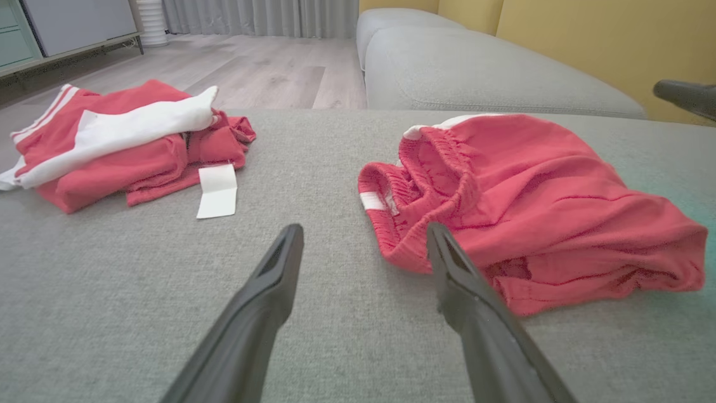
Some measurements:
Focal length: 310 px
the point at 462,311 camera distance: 7.8 cm
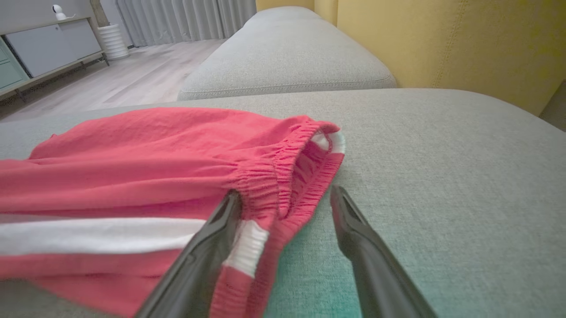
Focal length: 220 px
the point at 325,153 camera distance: 17.7 cm
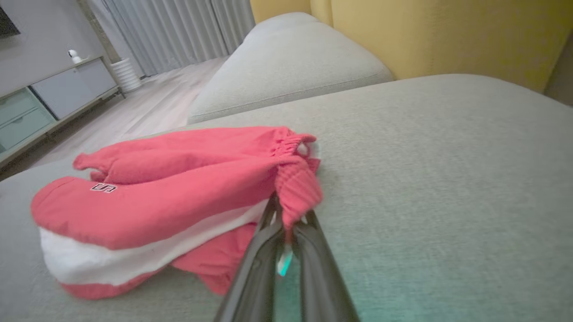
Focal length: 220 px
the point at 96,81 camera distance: 222.2 cm
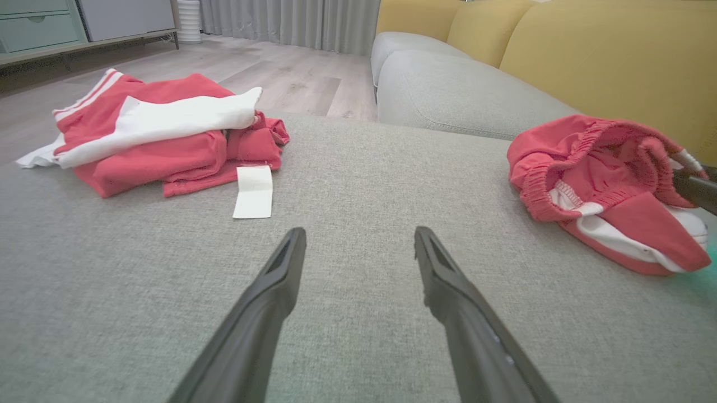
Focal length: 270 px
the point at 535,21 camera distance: 117.2 cm
